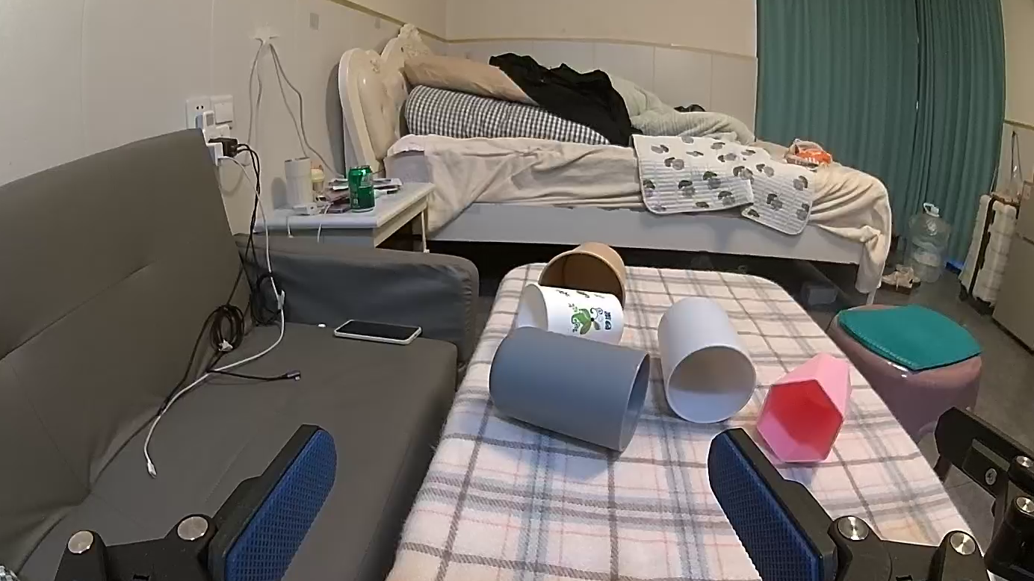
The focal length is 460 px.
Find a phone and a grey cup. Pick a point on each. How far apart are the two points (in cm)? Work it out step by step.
Phone: at (352, 330), depth: about 86.9 cm
Grey cup: at (576, 387), depth: about 29.1 cm
Gap across the image: about 36.8 cm
Depth gap = 86.9 - 29.1 = 57.8 cm
Total distance = sqrt(gap across the image^2 + depth gap^2) = sqrt(36.8^2 + 57.8^2) = 68.5 cm
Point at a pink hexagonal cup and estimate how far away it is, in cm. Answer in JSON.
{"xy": [800, 421], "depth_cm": 27.4}
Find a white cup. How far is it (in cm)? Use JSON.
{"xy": [556, 310], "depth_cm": 38.4}
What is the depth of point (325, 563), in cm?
40.0
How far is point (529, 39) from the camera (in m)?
2.624
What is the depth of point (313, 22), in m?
1.206
